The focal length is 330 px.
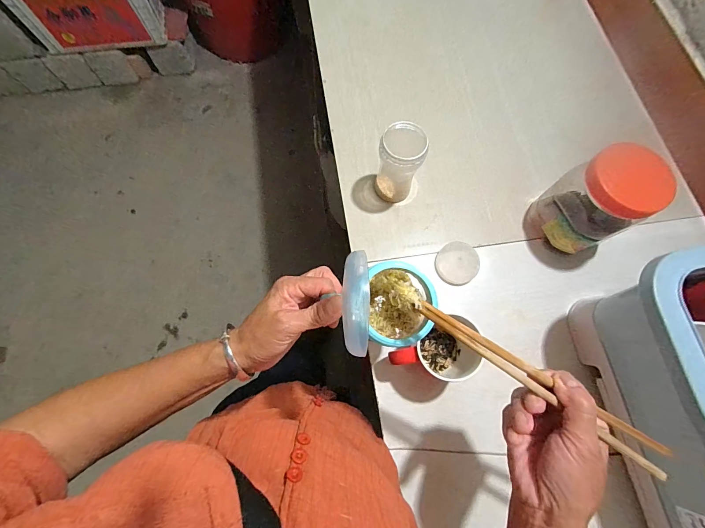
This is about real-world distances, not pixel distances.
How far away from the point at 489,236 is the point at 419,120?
0.238 m

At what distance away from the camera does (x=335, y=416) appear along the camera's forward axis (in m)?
0.390

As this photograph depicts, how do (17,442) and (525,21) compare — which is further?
(525,21)

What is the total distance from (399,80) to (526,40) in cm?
29.0

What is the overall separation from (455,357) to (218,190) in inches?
49.32

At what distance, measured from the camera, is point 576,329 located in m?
0.454

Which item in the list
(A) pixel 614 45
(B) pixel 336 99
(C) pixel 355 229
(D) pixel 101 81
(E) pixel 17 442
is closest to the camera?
(E) pixel 17 442

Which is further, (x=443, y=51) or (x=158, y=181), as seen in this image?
(x=158, y=181)

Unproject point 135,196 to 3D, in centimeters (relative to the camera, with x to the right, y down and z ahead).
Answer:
(-91.6, -28.5, 136.9)

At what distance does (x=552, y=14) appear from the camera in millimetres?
681

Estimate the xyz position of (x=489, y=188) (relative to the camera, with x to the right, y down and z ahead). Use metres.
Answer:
(0.223, -0.123, 0.528)

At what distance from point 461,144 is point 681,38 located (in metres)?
0.399

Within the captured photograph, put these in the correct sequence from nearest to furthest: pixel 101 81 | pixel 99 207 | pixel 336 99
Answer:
pixel 336 99
pixel 99 207
pixel 101 81

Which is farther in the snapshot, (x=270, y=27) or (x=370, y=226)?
(x=270, y=27)

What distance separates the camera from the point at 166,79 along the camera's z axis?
4.943ft

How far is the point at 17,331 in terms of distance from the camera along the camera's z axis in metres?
1.190

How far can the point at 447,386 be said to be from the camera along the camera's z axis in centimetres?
44.1

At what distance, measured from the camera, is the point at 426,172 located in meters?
0.533

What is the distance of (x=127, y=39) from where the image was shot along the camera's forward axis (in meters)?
1.400

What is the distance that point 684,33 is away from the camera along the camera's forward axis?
1.754 ft

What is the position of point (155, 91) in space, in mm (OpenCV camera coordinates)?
(-904, -791, 1491)

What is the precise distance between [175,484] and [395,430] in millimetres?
293

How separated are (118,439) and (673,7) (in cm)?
97.2
